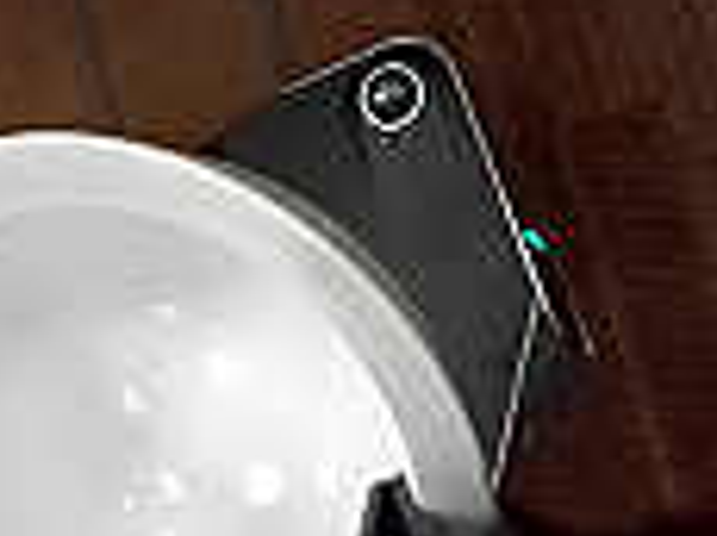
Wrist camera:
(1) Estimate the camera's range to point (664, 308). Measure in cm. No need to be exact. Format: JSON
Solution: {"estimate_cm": 66}
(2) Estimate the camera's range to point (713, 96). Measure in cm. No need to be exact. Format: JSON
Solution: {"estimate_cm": 64}
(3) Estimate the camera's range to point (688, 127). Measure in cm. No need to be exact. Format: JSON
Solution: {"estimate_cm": 65}
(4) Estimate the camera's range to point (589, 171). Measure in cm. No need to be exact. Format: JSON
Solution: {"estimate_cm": 68}
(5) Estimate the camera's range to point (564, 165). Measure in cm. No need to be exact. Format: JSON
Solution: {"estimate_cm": 69}
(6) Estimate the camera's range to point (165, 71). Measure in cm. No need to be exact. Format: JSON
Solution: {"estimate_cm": 87}
